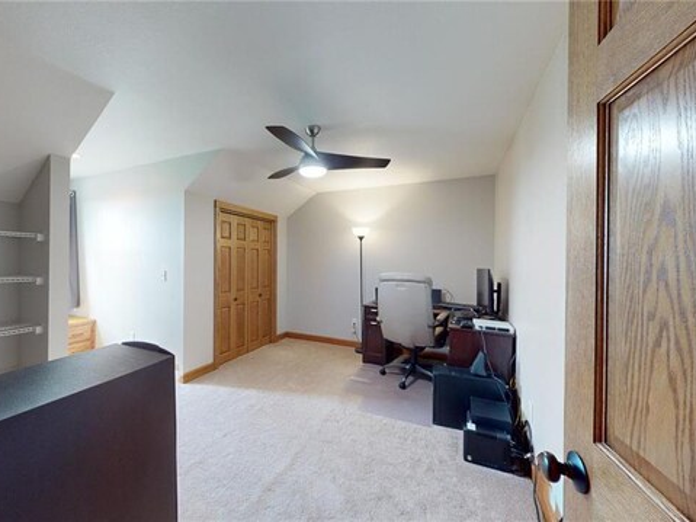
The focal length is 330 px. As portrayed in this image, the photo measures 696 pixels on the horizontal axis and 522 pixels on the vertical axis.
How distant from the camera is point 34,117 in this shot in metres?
1.85

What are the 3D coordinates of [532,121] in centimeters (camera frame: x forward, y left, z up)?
(227, -115, 89)

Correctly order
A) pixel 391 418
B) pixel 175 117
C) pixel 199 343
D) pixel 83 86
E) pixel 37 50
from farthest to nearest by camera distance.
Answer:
pixel 199 343
pixel 391 418
pixel 175 117
pixel 83 86
pixel 37 50

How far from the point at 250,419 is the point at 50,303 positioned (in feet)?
5.81

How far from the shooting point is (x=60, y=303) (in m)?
2.24

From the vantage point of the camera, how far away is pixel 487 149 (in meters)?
3.29

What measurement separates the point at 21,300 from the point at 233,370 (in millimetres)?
2081

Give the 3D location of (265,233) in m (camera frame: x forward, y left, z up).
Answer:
(4.79, 1.29, 0.42)

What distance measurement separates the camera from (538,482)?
1.93 metres

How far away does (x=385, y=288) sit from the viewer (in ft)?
11.2

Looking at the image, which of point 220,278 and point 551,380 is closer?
point 551,380

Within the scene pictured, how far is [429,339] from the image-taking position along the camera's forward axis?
11.0ft

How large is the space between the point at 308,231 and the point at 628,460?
4.72 metres

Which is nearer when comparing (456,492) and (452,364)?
(456,492)

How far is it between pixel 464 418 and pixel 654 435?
7.68ft

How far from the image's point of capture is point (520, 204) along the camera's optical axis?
263cm

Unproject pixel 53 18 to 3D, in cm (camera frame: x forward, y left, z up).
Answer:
(129, 132, 108)

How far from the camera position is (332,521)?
1.64 meters

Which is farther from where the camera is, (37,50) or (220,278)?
(220,278)

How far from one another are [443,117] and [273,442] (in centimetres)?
265

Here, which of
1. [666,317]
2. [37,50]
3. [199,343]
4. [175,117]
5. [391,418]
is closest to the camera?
[666,317]

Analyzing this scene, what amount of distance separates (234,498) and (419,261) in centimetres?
358

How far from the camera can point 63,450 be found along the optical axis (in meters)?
0.51
